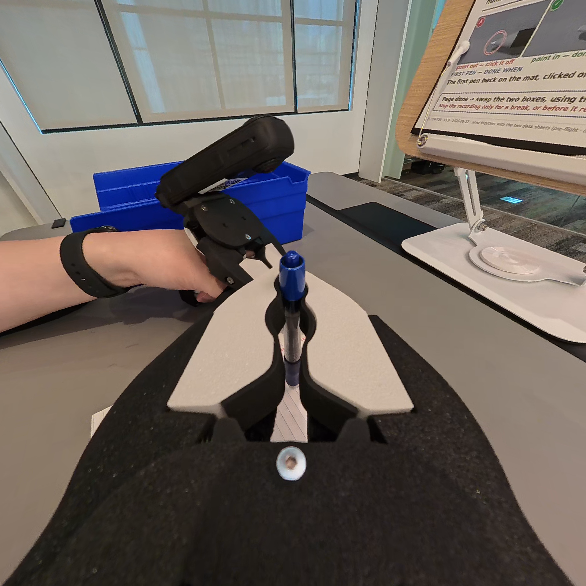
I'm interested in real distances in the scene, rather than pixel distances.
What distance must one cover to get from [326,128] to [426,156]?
3173mm

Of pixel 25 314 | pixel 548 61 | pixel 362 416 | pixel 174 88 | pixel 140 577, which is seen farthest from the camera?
pixel 174 88

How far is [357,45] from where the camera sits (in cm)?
259.1

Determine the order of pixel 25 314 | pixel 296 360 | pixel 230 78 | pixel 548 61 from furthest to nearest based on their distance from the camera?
pixel 230 78
pixel 25 314
pixel 548 61
pixel 296 360

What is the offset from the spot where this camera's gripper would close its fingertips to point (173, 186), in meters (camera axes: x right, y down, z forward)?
(-0.096, -0.076, 0.057)

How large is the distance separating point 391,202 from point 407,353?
51.9 cm

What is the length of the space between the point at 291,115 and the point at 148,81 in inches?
52.93

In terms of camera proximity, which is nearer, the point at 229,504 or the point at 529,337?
the point at 229,504

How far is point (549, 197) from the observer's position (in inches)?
100.78

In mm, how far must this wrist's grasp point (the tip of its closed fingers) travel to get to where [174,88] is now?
2907

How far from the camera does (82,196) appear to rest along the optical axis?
2.213 metres

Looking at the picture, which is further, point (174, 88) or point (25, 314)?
point (174, 88)

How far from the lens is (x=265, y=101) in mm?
2536

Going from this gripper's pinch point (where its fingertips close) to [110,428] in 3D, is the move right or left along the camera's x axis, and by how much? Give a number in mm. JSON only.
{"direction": "left", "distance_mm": 42}

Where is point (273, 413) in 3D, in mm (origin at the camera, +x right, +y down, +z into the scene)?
(-14, 90, 183)

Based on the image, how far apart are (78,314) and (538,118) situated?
1.602 feet

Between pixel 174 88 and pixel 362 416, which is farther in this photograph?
pixel 174 88

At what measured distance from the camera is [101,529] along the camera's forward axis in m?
0.040

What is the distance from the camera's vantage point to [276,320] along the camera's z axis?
99mm

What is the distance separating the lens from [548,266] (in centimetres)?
30.8

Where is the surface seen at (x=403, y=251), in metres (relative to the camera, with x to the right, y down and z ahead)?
(0.165, -0.062, 0.365)

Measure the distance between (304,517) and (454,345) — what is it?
23.8 cm

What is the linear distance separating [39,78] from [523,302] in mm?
3033

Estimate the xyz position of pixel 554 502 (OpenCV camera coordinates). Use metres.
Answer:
(0.150, 0.120, 0.140)

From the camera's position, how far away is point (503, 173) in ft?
0.741

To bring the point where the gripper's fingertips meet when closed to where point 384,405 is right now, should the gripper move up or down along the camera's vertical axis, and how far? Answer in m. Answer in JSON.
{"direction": "down", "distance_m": 0.039}

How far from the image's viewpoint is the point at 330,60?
8.599ft
